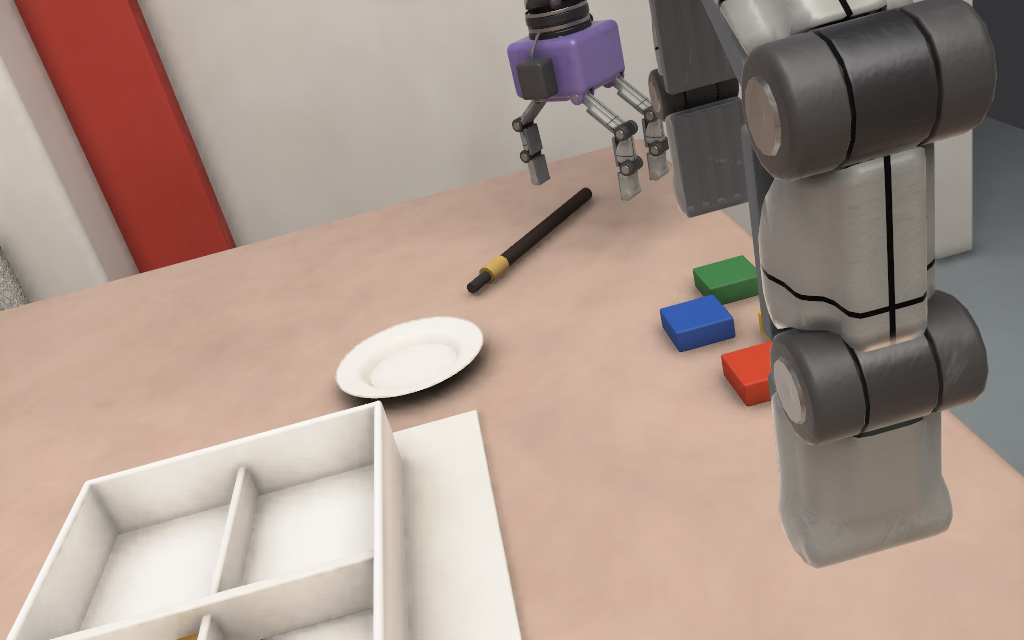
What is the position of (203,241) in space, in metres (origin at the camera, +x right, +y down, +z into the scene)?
(-0.667, -0.170, 1.929)

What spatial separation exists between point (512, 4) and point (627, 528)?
1531mm

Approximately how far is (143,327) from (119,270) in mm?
837

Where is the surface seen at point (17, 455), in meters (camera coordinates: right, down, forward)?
(-0.478, 0.131, 0.862)

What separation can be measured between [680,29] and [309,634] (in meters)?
0.441

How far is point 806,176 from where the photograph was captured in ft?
0.316

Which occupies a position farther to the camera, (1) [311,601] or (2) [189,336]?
(2) [189,336]

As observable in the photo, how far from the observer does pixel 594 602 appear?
1.713ft

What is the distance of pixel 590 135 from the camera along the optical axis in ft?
6.624

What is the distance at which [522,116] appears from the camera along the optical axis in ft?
3.193

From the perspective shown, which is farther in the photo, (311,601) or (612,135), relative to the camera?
(612,135)

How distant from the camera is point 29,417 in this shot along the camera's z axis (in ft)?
3.060

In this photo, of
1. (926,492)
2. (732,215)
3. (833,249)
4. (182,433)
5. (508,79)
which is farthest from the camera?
(732,215)

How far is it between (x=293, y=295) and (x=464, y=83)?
1005 millimetres

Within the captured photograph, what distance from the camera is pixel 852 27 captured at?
0.092 m

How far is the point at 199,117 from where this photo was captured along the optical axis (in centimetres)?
188.7

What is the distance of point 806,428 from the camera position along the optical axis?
11.1cm

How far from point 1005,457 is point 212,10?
1.742m

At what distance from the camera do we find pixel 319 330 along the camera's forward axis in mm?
957

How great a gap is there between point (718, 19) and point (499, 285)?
848 millimetres

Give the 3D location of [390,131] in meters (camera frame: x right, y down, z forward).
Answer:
(-0.266, -0.413, 1.954)

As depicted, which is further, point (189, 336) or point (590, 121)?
point (590, 121)

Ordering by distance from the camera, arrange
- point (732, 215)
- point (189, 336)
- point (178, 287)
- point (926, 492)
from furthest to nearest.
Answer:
1. point (732, 215)
2. point (178, 287)
3. point (189, 336)
4. point (926, 492)
